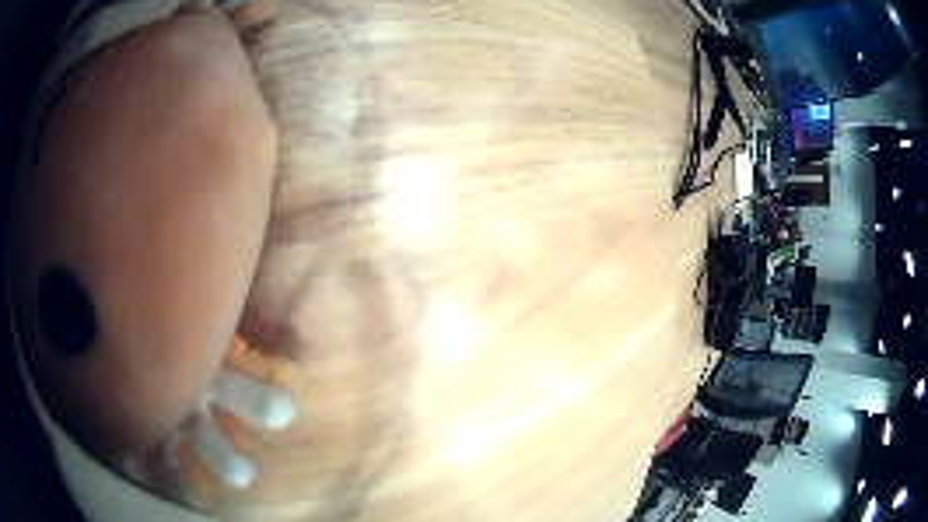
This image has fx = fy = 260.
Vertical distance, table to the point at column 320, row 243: 0.0 cm
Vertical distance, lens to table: 7.4 cm
